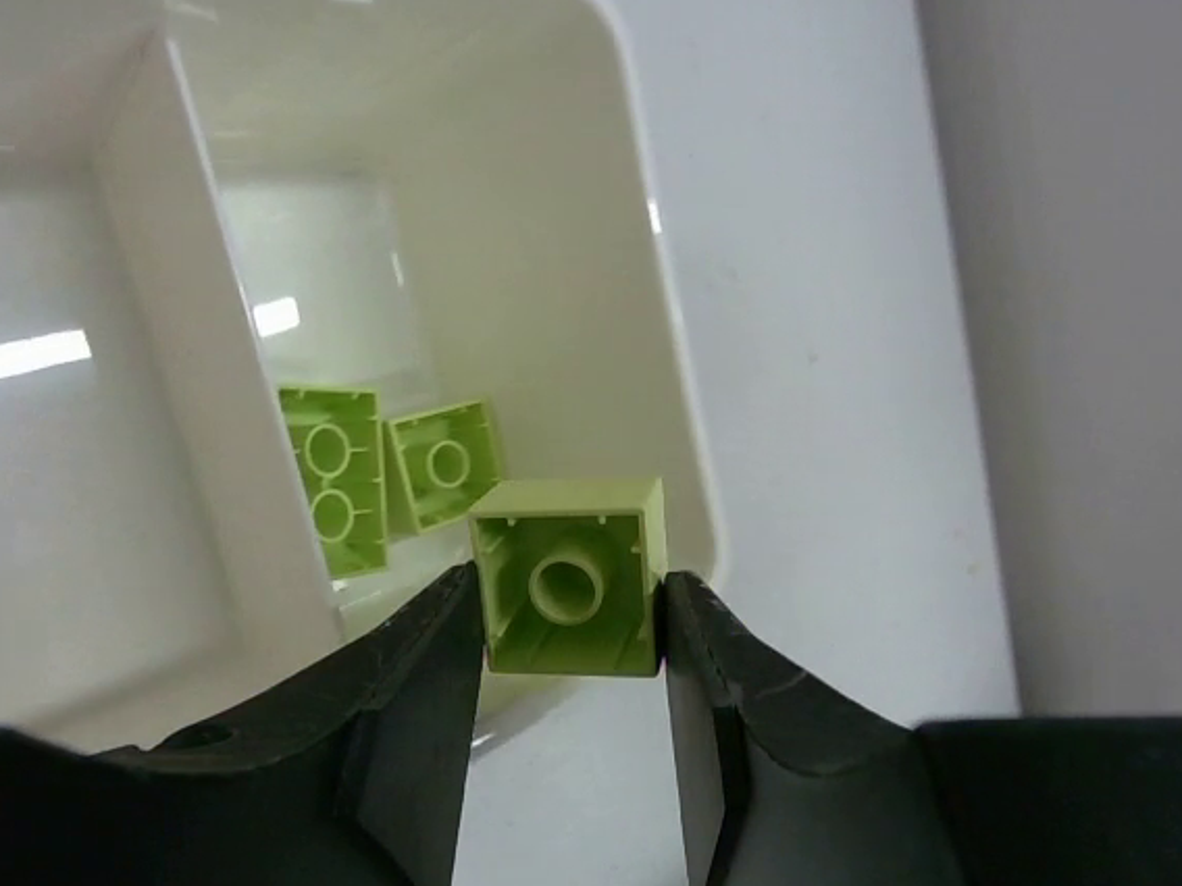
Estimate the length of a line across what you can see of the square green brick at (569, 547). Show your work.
True span ≈ 3.4 cm
Edge pixels: (568, 480), (571, 671)
Span in the image = sqrt((571 - 568)^2 + (671 - 480)^2) = 191 px
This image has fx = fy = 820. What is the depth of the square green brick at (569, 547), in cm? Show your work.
Distance = focal length * true span / span in the image = 820 * 3.4 / 191 = 14.6 cm
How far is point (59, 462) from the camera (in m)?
0.18
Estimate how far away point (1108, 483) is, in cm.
51.9
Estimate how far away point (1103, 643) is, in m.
0.55
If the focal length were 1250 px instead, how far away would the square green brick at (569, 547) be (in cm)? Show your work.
Distance = focal length * true span / span in the image = 1250 * 3.4 / 191 = 22.3 cm
